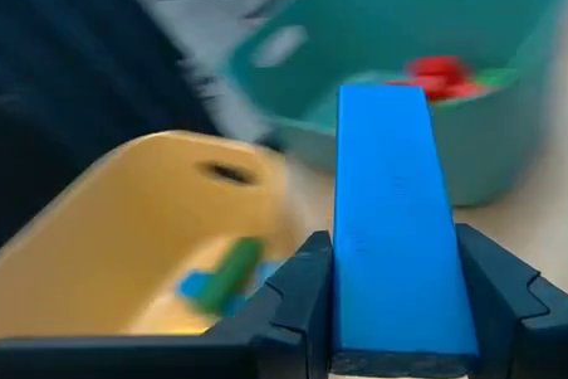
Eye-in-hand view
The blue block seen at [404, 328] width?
2.8 cm.
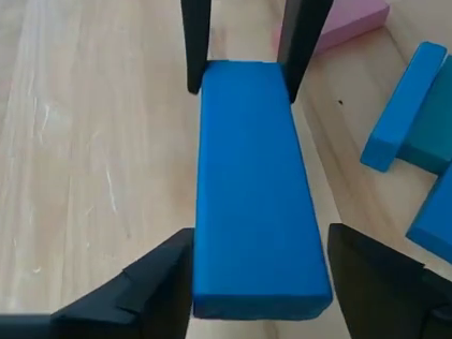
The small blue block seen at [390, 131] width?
1.5 cm.
